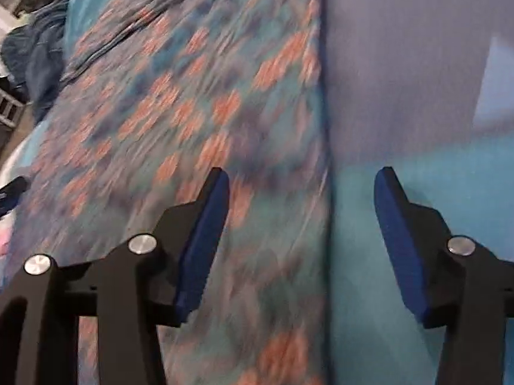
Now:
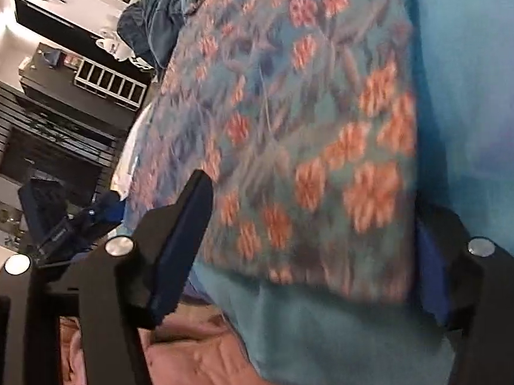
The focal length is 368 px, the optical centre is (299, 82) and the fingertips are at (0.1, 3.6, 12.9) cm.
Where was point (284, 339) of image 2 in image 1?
out of view
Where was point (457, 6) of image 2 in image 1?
[384, 297]
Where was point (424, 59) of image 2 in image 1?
[338, 341]
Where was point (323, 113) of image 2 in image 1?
[217, 341]
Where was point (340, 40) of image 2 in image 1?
[237, 270]
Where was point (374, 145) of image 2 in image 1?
out of view
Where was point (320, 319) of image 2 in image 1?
out of view
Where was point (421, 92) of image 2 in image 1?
[334, 382]
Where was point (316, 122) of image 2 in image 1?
[210, 346]
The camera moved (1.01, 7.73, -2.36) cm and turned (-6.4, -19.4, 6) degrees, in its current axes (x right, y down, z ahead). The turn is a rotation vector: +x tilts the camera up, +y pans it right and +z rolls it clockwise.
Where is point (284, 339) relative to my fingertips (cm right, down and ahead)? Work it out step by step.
Same point in image 1: out of view, so can't triangulate
Estimated depth ≈ 12.6 cm
Right of the camera ≈ -0.6 cm
Down from the camera ≈ 10.7 cm
Offset = (right, down, depth) − fingertips = (-0.6, 10.7, 12.6) − (0.1, 3.6, 12.9) = (-0.7, 7.1, -0.3) cm
Between the fingers? no
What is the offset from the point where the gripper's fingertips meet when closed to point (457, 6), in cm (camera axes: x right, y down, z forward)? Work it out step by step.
Same point in image 1: (384, 297)
Lens distortion: too large to triangulate
Estimated depth ≈ 11.4 cm
Right of the camera ≈ 5.3 cm
Down from the camera ≈ -2.5 cm
Offset = (right, down, depth) − fingertips = (5.3, -2.5, 11.4) − (0.1, 3.6, 12.9) = (5.2, -6.1, -1.5) cm
Between the fingers? no
